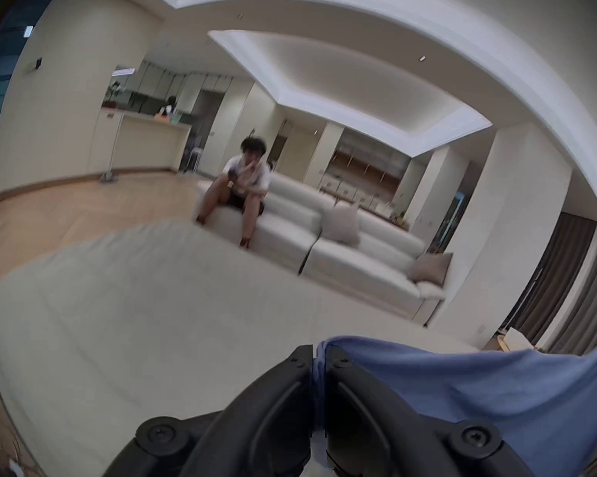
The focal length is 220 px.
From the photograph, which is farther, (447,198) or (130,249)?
(447,198)

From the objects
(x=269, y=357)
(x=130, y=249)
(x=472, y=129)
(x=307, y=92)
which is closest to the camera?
(x=269, y=357)

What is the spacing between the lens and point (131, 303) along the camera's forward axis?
0.501 m

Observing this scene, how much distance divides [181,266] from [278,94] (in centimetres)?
554.4

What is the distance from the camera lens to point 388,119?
3.974 m

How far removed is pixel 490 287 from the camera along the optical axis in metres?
1.451

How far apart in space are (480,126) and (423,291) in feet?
7.151

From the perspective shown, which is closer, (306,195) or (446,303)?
(446,303)

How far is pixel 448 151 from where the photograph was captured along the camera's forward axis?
2960 millimetres

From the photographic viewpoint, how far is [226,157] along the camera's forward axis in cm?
462.3

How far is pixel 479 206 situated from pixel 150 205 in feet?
11.735

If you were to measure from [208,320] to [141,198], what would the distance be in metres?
2.556

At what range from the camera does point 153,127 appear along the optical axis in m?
2.901

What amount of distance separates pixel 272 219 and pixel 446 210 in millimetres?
2943

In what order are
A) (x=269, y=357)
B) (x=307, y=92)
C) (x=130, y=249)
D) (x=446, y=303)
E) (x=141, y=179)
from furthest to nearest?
1. (x=307, y=92)
2. (x=141, y=179)
3. (x=446, y=303)
4. (x=130, y=249)
5. (x=269, y=357)

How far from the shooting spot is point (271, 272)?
1011 mm

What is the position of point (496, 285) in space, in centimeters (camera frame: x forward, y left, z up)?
(142.8, -180.9, -40.4)

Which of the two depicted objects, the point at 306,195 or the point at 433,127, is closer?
the point at 306,195

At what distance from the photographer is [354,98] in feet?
12.219

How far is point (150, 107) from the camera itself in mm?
4307

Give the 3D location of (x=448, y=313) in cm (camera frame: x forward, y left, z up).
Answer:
(160.8, -135.6, -67.4)

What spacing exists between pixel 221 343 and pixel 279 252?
4.897ft

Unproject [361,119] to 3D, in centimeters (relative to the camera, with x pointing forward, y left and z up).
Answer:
(465.6, -145.2, 291.0)
